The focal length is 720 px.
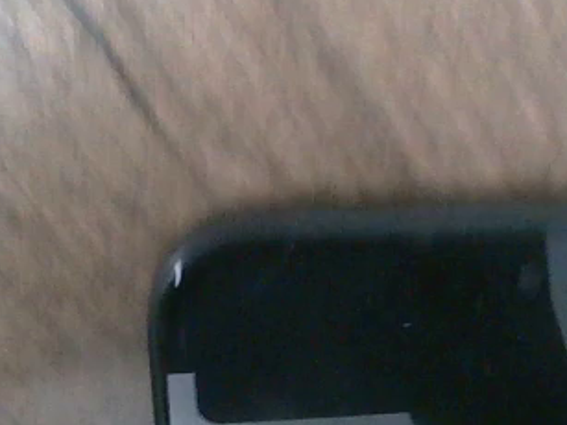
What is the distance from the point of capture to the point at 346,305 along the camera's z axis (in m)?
0.089

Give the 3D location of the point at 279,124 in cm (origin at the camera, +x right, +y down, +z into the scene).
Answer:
(-0.1, -1.0, 8.4)

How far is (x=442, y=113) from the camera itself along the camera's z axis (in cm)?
8.7

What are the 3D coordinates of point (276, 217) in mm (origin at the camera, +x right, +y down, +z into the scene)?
(-1, 1, 87)

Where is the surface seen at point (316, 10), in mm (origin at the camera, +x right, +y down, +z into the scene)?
(3, -22, 81)

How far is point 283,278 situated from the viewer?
8.7 cm

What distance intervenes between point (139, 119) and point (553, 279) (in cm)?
5.4

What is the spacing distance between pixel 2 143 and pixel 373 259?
0.046m

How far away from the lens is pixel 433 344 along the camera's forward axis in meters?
0.093

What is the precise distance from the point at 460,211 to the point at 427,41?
0.020 meters

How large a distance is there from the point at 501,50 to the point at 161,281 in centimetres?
4.8

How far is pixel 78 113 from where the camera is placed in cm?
8.1

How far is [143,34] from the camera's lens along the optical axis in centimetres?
7.9

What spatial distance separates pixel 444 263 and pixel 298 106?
0.026 m

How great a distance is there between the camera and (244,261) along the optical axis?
86mm

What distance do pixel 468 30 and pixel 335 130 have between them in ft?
0.060

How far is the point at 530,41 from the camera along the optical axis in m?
0.085

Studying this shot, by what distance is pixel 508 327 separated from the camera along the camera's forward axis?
0.093 meters
